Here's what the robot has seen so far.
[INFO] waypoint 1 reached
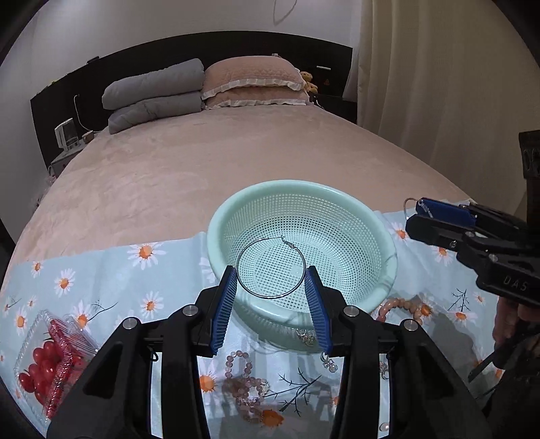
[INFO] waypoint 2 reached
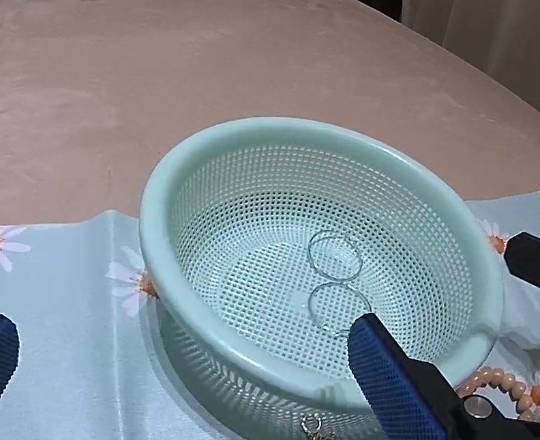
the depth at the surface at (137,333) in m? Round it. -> Approx. 0.22 m.
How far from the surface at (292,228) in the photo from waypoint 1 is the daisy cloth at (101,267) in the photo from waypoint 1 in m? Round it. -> Approx. 0.31 m.
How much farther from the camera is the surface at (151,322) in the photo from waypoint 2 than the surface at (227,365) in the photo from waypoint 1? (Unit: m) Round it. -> 0.06 m.
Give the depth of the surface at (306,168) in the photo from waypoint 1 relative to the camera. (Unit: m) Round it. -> Approx. 0.48 m.
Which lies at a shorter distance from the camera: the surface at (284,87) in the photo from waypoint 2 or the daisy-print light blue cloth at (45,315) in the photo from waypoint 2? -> The daisy-print light blue cloth at (45,315) in the photo from waypoint 2.
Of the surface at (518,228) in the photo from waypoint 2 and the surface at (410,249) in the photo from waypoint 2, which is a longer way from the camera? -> The surface at (518,228) in the photo from waypoint 2.
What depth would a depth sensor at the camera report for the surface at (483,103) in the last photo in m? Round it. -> Approx. 0.63 m.
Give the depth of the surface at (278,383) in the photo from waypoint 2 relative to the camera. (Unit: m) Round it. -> Approx. 0.15 m.
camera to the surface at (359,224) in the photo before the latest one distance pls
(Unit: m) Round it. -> Approx. 0.26 m.
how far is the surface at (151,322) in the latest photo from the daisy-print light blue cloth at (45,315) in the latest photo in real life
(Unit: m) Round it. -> Approx. 0.06 m.
